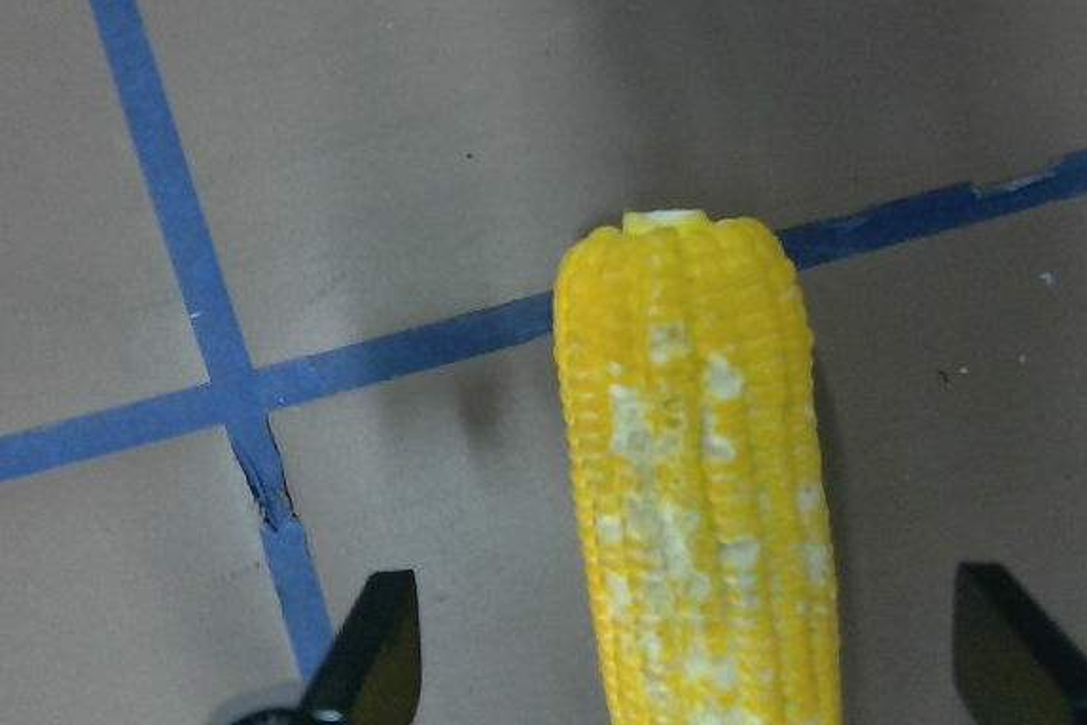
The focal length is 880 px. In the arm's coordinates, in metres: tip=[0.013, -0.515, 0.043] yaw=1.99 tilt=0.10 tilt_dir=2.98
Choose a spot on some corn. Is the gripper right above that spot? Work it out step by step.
Corn: pixel (690, 459)
Spot straight below the gripper: (679, 588)
Gap right in the picture ≈ 0.002 m
Gap up in the picture ≈ 0.024 m
Picture right, in the arm's axes = (cos(yaw), sin(yaw)) = (cos(1.99), sin(1.99)) = (-0.407, 0.913)
Picture up, in the arm's axes = (-sin(yaw), cos(yaw)) = (-0.913, -0.407)
Move = gap right · picture right + gap up · picture up = 0.002 · (-0.407, 0.913) + 0.024 · (-0.913, -0.407) = (-0.023, -0.008) m
New position = tip + move = (0.013, -0.515) + (-0.023, -0.008) = (-0.010, -0.523) m
Distance to move = √((-0.023)² + (-0.008)²) = 0.024 m
Lined up (within 0.02 m)? 0.024 ≥ 0.02, so no
